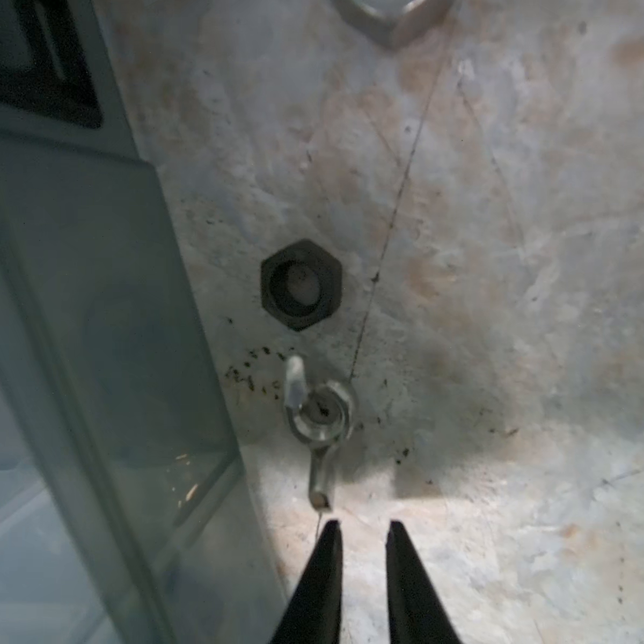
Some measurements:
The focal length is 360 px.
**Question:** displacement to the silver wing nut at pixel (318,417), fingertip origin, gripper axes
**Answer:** left 1.2 cm / up 2.0 cm / forward 2.1 cm

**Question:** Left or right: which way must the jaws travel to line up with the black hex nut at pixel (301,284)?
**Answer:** left

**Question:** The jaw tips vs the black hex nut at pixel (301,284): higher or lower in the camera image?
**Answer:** lower

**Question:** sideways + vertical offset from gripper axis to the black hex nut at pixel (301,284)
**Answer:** left 1.4 cm / up 5.7 cm

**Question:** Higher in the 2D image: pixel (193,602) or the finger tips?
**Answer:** the finger tips

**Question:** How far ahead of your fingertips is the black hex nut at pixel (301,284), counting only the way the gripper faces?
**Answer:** 2.3 cm

